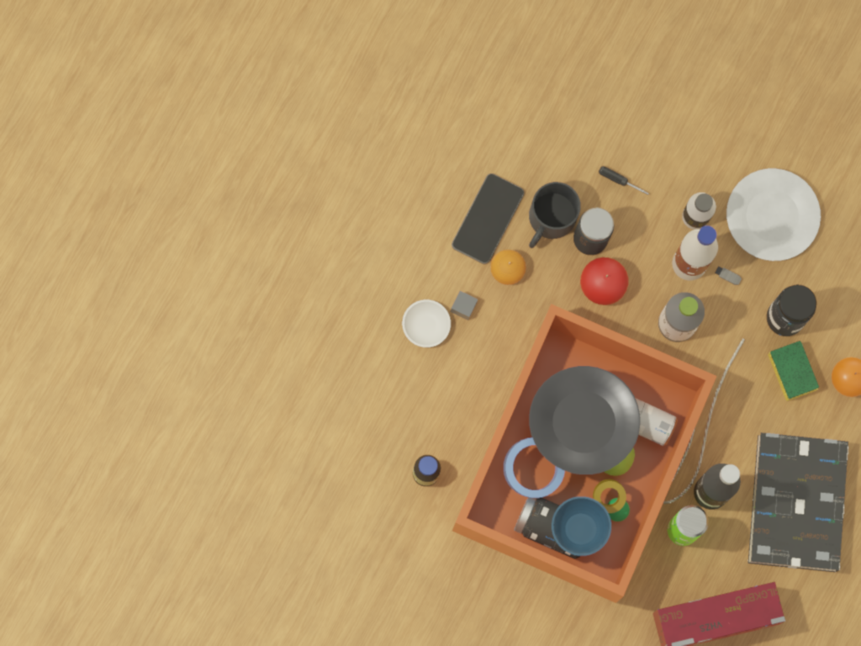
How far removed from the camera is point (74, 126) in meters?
5.092

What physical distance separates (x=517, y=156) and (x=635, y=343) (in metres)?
0.413

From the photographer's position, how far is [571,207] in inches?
200.67

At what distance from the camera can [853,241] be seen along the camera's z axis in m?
5.110

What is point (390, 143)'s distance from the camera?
16.761ft

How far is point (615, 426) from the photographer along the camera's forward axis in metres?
4.939

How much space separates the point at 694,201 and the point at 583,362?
33.1cm

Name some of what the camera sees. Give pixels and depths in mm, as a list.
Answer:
- book (798, 502): 4989 mm

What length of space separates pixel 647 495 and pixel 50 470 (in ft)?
3.301

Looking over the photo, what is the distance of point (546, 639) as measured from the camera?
4.963 metres

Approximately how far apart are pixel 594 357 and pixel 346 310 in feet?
1.403

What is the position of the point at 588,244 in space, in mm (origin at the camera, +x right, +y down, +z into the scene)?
(266, -132, 5004)

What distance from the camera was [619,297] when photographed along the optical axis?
16.480ft

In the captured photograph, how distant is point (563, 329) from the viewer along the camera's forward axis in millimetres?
5024

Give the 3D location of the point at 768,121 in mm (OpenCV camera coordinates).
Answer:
(586, -349, 5144)
